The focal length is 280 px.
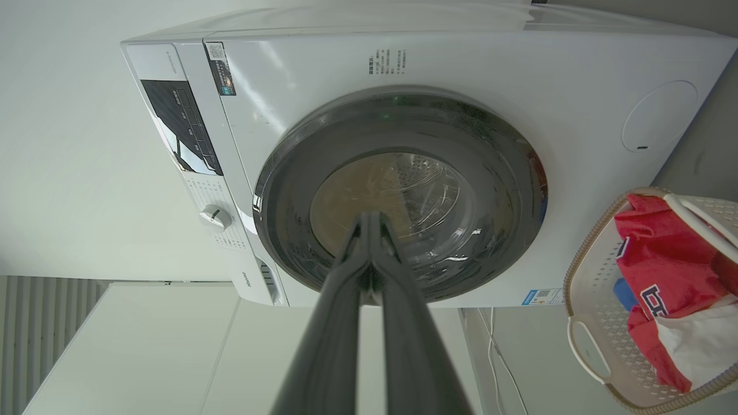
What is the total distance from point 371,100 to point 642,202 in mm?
392

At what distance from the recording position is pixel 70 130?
104.3 cm

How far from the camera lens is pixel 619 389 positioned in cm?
41.5

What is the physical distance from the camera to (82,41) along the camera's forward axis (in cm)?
85.0

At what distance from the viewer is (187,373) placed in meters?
1.219

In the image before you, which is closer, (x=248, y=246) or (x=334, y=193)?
(x=334, y=193)

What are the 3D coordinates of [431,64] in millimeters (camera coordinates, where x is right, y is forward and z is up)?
(82, 355, 176)

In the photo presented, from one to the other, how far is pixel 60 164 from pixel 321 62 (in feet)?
4.787

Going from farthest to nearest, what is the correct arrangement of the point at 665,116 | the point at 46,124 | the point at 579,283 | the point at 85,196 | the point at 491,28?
the point at 85,196, the point at 46,124, the point at 579,283, the point at 665,116, the point at 491,28

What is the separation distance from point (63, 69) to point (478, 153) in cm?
133.2

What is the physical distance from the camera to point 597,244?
0.476 m

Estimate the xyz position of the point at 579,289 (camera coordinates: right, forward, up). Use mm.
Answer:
(406, 529, -162)

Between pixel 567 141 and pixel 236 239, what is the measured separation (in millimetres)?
607

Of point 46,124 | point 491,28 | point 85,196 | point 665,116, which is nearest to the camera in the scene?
point 491,28

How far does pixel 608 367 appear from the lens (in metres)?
0.445

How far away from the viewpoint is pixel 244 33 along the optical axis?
34.5cm

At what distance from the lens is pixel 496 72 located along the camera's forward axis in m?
0.361

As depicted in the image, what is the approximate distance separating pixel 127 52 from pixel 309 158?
271 mm

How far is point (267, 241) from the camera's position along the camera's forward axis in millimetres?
507

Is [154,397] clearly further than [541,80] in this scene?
Yes

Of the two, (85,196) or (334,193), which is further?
(85,196)

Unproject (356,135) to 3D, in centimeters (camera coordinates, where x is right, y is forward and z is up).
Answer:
(-1.4, 37.7, 9.2)

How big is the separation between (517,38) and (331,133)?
255mm
